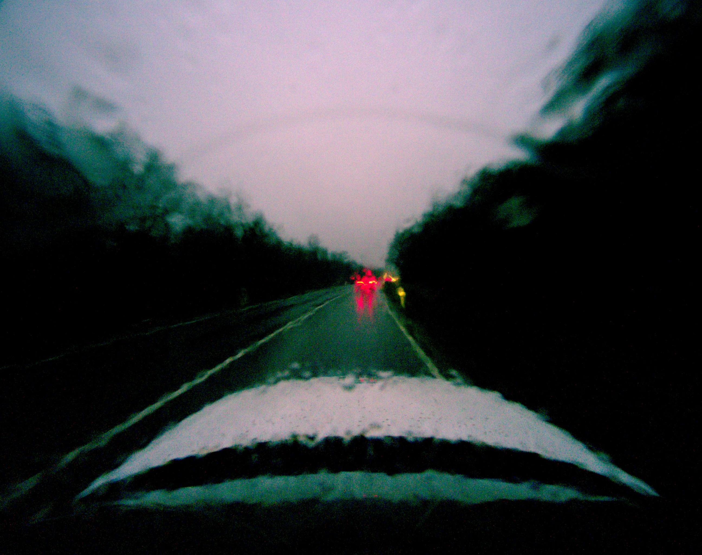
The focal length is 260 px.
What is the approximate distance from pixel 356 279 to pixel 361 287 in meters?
1.08

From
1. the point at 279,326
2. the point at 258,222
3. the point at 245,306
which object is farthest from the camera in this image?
the point at 258,222

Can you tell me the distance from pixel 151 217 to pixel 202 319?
43.4 feet

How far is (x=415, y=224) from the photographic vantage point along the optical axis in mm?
30482

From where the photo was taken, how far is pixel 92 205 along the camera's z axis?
1208 cm

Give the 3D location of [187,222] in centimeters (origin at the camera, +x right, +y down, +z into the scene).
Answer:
(-1819, -568, 2843)

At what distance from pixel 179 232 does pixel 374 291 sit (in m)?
19.6

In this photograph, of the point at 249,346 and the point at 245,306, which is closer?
the point at 249,346

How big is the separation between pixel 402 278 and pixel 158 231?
23.7m

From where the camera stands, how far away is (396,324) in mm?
8846

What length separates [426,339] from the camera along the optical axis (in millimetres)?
6875

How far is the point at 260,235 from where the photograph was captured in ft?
105

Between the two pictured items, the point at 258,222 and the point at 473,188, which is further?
the point at 258,222

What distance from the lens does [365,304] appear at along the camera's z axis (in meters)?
29.8

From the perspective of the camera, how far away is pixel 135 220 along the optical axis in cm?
2048

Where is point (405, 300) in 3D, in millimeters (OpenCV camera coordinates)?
(2788, 1370, 14775)

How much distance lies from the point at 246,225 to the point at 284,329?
27.8m

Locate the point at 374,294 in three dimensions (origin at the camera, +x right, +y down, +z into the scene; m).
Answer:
(2.07, 2.15, 29.98)

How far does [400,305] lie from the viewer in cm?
1459

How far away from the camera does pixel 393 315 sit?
34.7 ft

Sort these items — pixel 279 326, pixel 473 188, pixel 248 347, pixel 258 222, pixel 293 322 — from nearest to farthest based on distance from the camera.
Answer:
pixel 473 188 < pixel 248 347 < pixel 279 326 < pixel 293 322 < pixel 258 222

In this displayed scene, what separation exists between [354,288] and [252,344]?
2443cm

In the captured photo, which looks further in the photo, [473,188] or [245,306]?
[245,306]
